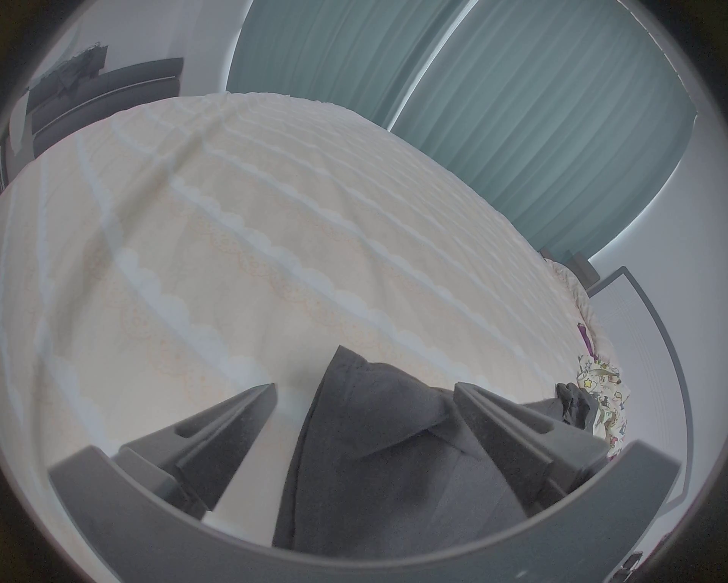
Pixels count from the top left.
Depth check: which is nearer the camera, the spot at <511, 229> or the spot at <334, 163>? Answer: the spot at <334, 163>
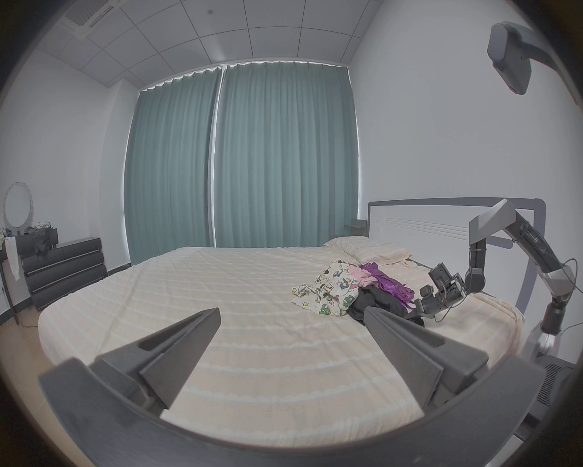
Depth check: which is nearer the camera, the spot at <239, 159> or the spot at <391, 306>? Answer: the spot at <391, 306>
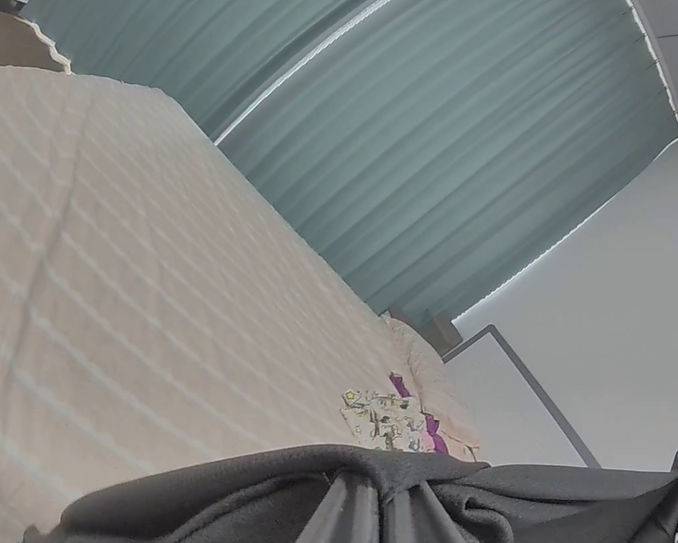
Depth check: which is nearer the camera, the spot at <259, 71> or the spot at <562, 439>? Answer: the spot at <562, 439>
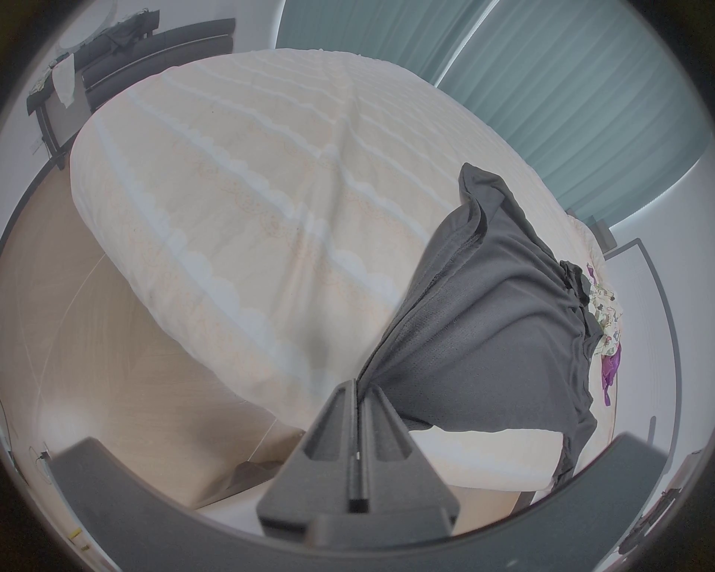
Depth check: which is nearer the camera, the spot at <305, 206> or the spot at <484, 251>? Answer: the spot at <305, 206>
